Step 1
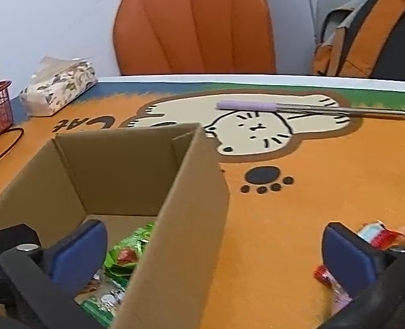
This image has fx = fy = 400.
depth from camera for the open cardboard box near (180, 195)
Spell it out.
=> Ten inches
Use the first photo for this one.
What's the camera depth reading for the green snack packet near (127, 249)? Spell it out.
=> Twelve inches
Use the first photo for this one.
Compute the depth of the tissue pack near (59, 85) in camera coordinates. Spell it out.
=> Twenty-eight inches
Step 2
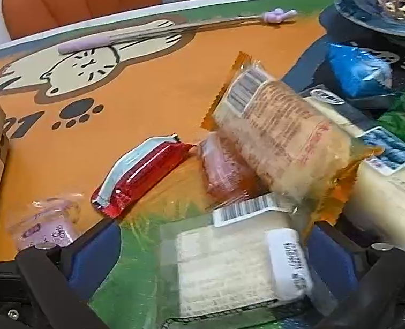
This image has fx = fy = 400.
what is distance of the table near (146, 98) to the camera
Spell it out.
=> Thirteen inches
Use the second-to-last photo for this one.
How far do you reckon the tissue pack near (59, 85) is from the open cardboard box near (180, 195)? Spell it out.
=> Twenty-one inches
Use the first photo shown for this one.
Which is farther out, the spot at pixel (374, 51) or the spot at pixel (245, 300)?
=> The spot at pixel (374, 51)
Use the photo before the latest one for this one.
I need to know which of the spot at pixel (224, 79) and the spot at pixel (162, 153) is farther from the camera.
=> The spot at pixel (224, 79)
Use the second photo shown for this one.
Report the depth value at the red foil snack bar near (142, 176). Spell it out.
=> Nine inches
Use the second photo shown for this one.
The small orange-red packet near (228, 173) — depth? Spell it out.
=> Eight inches
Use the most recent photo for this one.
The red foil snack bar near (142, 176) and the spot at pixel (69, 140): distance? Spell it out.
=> Four inches
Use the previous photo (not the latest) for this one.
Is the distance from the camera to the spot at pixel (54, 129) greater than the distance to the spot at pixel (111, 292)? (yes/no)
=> Yes
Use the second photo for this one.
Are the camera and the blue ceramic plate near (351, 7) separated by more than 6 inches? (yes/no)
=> Yes
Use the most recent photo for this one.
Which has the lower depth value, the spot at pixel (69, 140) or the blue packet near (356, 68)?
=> The blue packet near (356, 68)
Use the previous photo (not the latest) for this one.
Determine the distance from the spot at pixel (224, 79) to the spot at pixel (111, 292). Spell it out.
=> Seventeen inches
